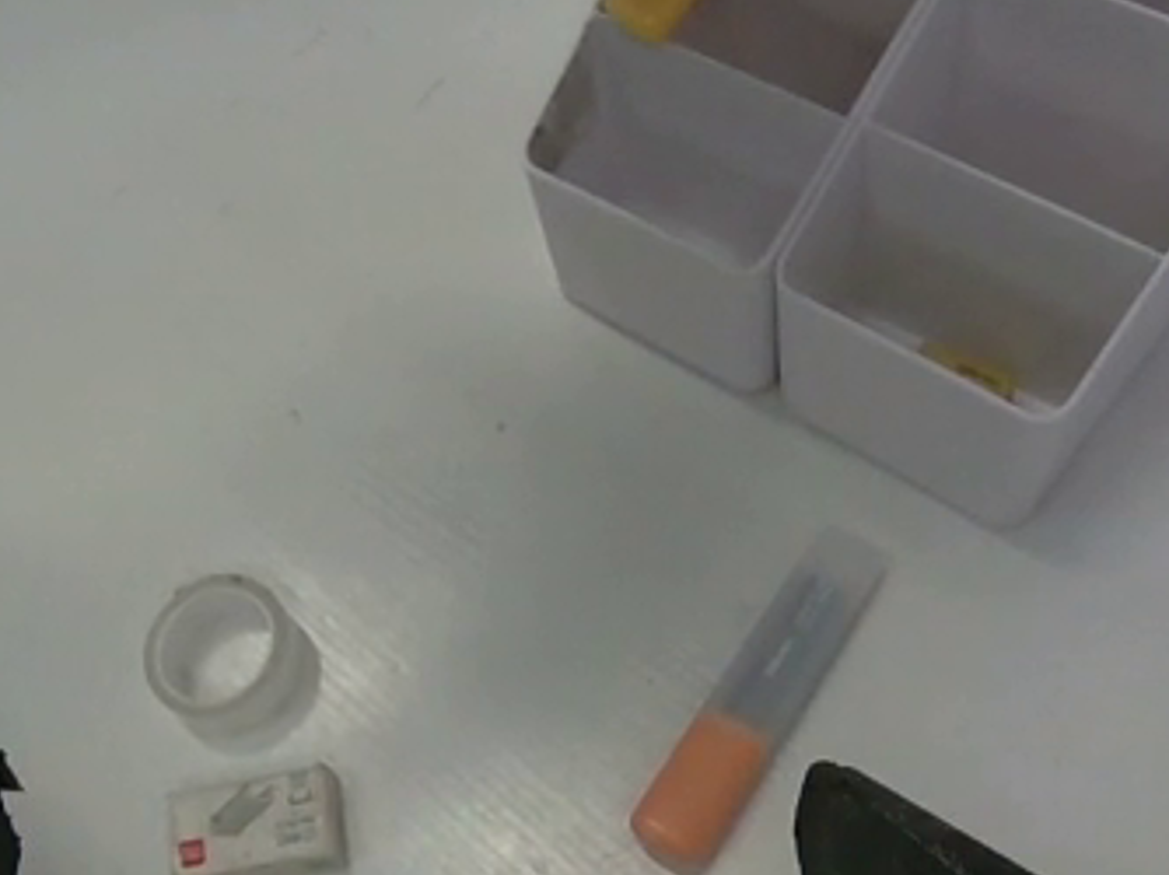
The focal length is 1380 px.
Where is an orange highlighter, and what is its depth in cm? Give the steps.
Location: (750, 715)
Opposite edges: (657, 863), (859, 539)
Size in the image = sqrt((859 - 657)**2 + (863 - 539)**2) = 382 px
Actual size ~ 12.4 cm
Distance = focal length * actual size / size in the image = 1380 * 12.4 / 382 = 44.8 cm
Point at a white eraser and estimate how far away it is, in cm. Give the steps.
Location: (260, 824)
Opposite edges: (171, 838), (341, 815)
Size in the image = sqrt((341 - 171)**2 + (838 - 815)**2) = 172 px
Actual size ~ 5.5 cm
Distance = focal length * actual size / size in the image = 1380 * 5.5 / 172 = 44.1 cm
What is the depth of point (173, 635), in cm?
47.4
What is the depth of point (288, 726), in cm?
46.0
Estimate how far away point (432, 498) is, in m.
0.48
